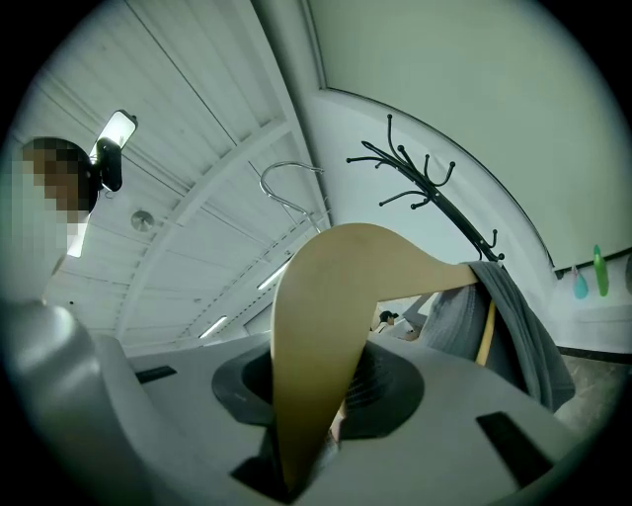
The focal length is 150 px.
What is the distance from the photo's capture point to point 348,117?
0.83 metres

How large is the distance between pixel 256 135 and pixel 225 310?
4.11 meters

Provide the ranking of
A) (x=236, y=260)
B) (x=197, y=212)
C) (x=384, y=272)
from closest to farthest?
(x=384, y=272) < (x=197, y=212) < (x=236, y=260)

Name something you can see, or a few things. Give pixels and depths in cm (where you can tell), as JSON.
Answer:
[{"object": "wire hook", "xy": [263, 185]}, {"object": "rack", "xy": [426, 187], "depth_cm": 47.3}]

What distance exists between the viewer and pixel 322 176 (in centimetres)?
206.9

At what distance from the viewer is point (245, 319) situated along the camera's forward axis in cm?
469.6

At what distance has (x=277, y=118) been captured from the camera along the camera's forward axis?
1165 mm

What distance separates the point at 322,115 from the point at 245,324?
6.09m

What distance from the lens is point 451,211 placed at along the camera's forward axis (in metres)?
0.44

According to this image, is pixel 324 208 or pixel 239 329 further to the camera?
pixel 239 329

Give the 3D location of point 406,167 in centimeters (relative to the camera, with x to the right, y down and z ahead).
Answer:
(36.0, -34.5, 50.7)

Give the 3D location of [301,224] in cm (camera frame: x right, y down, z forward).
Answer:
(-33.0, -57.2, 304.7)

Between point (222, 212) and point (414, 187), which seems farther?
point (222, 212)

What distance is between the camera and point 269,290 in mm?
4778

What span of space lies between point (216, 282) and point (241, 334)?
3.24 metres

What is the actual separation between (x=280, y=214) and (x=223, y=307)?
2.87 m

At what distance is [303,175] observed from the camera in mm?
2035

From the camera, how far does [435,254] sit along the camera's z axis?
106.8 centimetres
